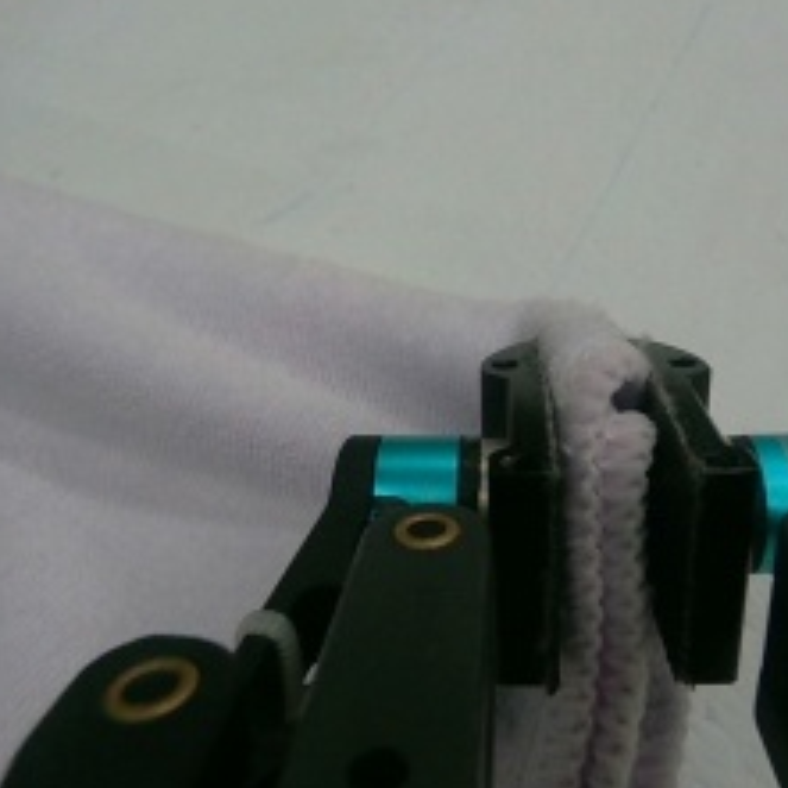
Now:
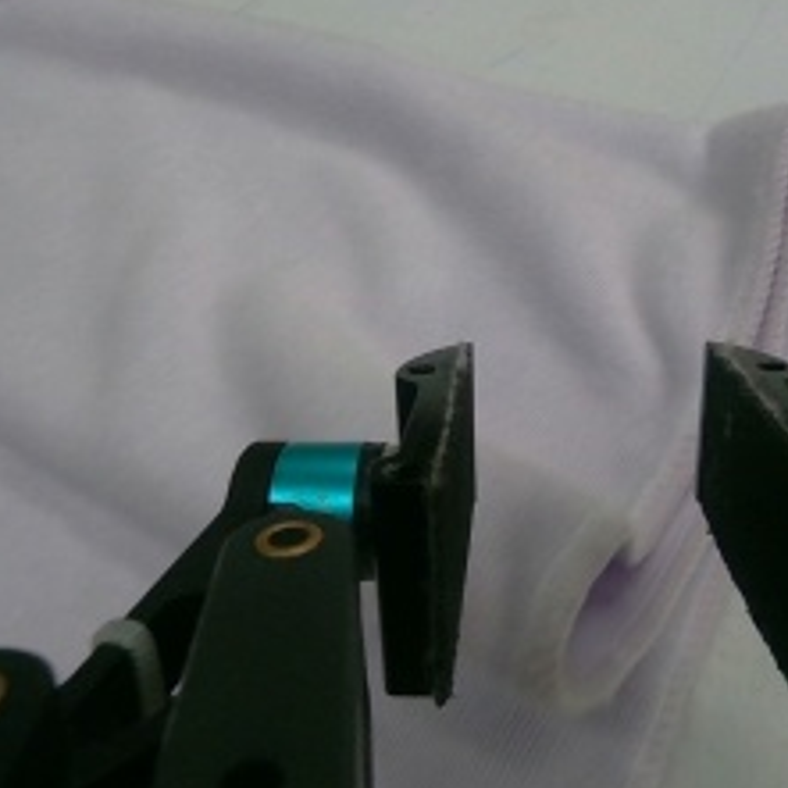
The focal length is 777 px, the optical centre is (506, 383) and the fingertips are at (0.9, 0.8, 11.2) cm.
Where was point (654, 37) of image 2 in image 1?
[483, 188]
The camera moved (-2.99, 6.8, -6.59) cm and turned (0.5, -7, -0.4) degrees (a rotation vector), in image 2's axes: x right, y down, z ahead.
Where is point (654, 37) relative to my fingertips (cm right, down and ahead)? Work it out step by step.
Same point in image 1: (483, 188)
Lens distortion: small
Corrected for the turn = (483, 188) rotated by (-0.5, 7, 0.4) degrees = (579, 195)
Disparity in y = 195 − 37 = 158 px
Pixels from centre = 195 − 383 = -188 px
Depth = (focal length × move down − pixels from centre × move ahead) / disparity = (777 × 6.8 − (-188) × (-6.59)) / 158 = (5283.6 − 1238.92) / 158 = 4044.68 / 158 = 25.6 cm
Right of the camera = (x − centre x) × depth / focal length = (654 − 506) × 25.6 / 777 = 4.9 cm
Down from the camera = (y − centre y) × depth / focal length = (37 − 383) × 25.6 / 777 = -11.4 cm
From the fingertips = (right, down, depth) − fingertips = (4.9, -11.4, 25.6) − (0.9, 0.8, 11.2) = (4.0, -12.2, 14.4) cm
Between the fingers? no
